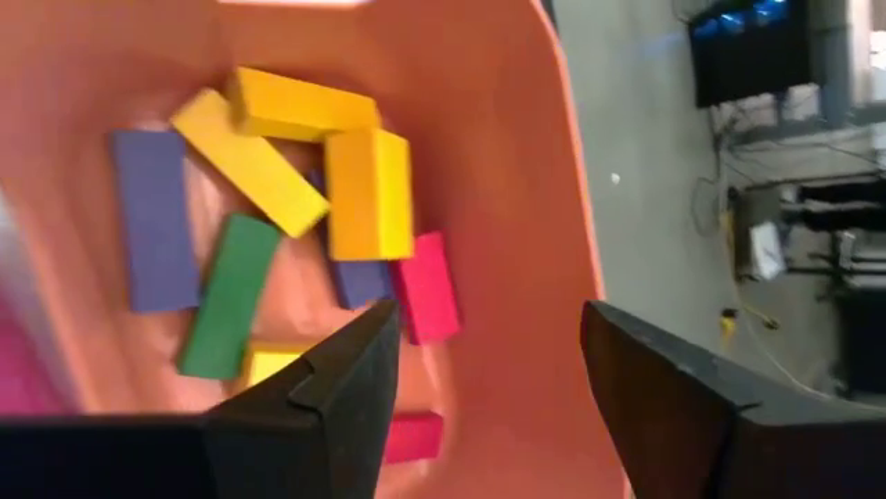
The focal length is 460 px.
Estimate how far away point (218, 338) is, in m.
0.20
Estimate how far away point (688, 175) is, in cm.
221.1
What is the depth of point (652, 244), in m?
2.07
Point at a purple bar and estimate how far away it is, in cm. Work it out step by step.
Pixel: (152, 215)
Opposite edges: (146, 130), (166, 311)
Apparent size = √((166 - 146)² + (311 - 130)²) = 182 px
Real size ≈ 7.6 cm
Depth = focal length × real size / apparent size = 460 × 7.6 / 182 = 19.2 cm
